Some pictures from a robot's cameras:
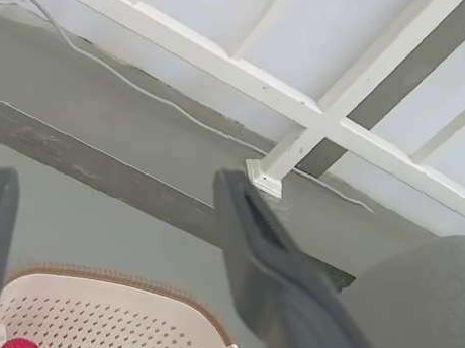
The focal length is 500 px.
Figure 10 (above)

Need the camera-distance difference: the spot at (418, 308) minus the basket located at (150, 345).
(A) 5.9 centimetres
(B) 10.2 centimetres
(B)
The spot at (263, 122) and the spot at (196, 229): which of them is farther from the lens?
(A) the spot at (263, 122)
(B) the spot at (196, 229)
(A)
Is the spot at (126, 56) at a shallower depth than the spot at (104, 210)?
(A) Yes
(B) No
(B)
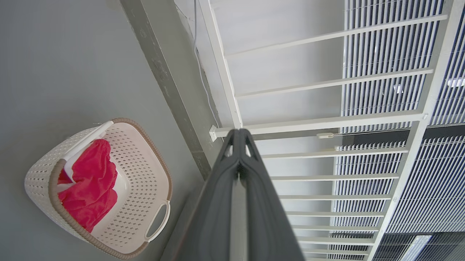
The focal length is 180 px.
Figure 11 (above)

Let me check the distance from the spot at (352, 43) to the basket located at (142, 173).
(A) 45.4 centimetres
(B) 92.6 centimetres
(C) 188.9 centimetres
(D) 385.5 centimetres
(B)
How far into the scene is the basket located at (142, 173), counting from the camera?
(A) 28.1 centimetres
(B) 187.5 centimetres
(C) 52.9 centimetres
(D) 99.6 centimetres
(C)
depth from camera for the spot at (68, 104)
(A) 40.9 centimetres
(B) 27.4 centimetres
(A)
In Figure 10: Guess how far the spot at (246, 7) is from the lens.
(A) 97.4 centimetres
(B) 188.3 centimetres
(A)
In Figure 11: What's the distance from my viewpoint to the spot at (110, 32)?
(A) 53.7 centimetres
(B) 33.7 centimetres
(A)
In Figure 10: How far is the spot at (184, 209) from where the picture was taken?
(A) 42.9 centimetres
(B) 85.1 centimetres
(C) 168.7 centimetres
(B)
